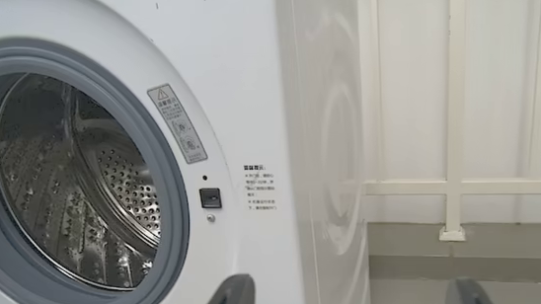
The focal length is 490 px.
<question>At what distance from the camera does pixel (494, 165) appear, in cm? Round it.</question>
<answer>119cm</answer>
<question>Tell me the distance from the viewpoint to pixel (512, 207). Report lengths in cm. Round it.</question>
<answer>126cm</answer>
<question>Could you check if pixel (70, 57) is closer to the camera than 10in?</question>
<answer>no</answer>
